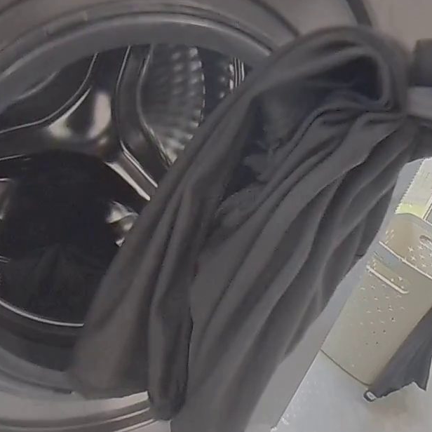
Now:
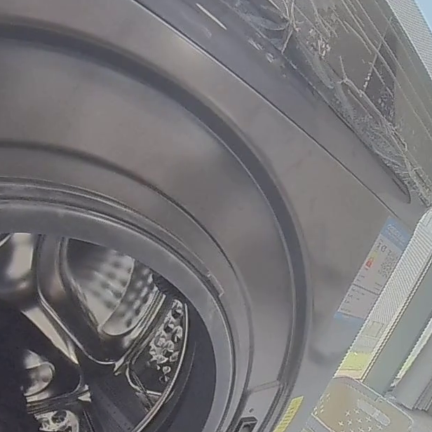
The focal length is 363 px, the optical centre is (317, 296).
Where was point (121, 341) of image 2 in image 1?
hidden
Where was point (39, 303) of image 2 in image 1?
[121, 154]
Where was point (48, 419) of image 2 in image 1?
hidden
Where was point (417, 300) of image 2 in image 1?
out of view
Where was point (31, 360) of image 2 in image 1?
[115, 213]
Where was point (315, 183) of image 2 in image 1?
out of view
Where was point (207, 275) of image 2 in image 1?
hidden
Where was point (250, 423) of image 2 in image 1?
hidden
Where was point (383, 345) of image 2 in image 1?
out of view
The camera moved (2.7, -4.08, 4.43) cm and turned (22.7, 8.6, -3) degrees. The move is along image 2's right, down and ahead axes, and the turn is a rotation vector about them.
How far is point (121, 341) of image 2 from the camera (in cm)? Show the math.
Same point in image 1: hidden, so can't triangulate
Estimated depth ≈ 53.2 cm
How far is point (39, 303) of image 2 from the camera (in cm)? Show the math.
Same point in image 1: (121, 154)
Lens distortion: too large to triangulate
Estimated depth ≈ 39.0 cm
